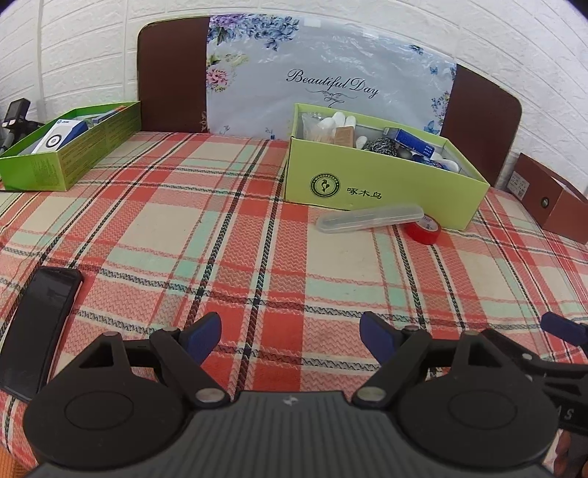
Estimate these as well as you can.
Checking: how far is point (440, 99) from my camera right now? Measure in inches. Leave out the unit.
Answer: 16.7
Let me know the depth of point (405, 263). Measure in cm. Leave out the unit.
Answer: 28.4
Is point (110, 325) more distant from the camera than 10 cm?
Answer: Yes
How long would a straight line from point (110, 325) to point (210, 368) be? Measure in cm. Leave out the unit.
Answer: 9.4
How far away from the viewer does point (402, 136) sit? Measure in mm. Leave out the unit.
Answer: 305
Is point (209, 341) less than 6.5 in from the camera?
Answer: Yes
